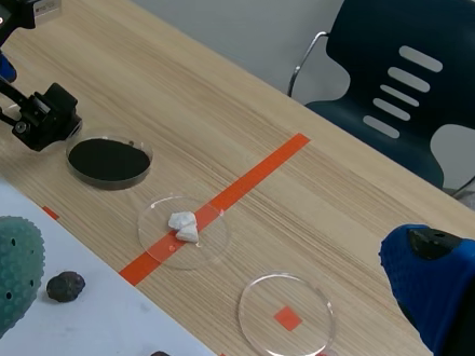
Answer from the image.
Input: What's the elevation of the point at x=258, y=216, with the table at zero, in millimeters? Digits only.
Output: 0
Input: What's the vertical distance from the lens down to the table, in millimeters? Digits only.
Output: 330
